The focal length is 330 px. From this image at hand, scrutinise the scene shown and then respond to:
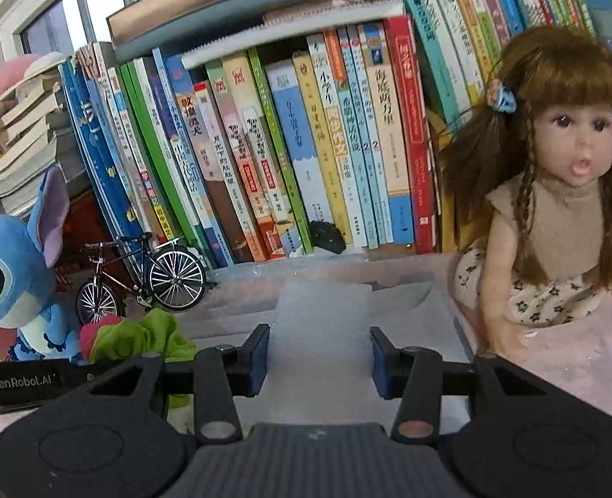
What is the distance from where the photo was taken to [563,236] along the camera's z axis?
0.190 metres

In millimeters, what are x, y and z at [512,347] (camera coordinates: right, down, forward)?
(132, 63, 181)

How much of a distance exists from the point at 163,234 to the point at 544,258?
0.368 m

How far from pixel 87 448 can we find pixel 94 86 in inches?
13.20

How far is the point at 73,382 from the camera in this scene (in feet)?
0.407

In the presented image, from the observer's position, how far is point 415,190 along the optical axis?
29.9cm

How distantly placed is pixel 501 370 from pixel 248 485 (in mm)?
68

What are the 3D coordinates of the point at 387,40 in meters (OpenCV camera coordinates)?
(0.068, -0.180, 0.246)

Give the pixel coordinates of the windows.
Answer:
(72,16)

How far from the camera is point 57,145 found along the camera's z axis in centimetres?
26.8

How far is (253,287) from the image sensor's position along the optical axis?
0.337 metres

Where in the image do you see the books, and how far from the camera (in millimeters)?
[277, 157], 328 millimeters

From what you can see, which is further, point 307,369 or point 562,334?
point 562,334

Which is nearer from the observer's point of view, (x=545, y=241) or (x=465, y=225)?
(x=545, y=241)

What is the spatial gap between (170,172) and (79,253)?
0.480 feet

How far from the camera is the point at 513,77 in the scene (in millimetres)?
163

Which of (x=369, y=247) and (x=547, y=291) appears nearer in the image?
(x=547, y=291)

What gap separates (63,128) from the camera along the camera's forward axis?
0.274m

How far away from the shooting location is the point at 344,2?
22.9cm
